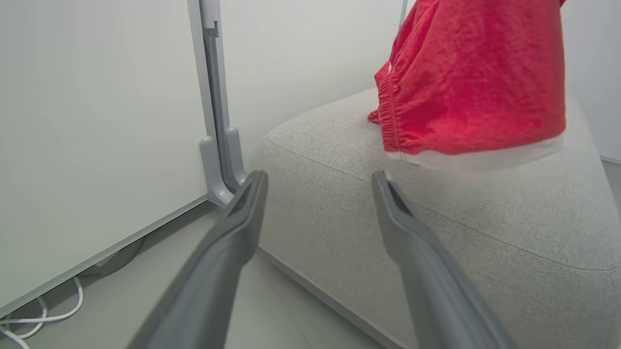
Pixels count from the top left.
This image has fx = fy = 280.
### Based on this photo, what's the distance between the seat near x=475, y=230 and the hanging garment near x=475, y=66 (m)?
0.185 m

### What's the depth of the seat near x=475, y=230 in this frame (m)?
0.299 m

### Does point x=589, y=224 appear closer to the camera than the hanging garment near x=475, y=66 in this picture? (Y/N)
N

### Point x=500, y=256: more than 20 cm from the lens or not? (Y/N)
Y

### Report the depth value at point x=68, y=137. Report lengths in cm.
48.4 cm

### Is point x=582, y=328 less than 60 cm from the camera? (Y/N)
Y

